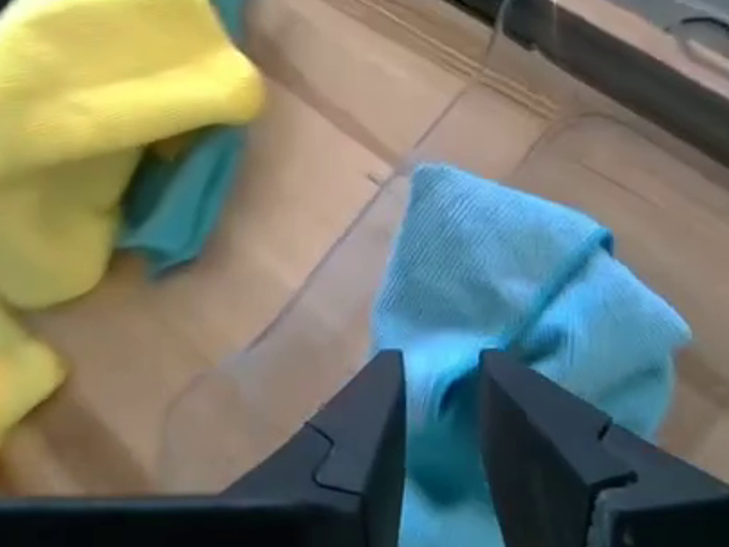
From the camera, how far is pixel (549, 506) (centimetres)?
approximately 7.0 cm

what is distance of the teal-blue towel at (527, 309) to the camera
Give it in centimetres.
approximately 20.8 cm

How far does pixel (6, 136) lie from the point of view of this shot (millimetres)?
approximately 282 mm

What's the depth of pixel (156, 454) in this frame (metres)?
approximately 0.343 m

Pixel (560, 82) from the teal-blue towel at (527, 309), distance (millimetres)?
approximately 158 mm

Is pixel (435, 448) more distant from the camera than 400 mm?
no

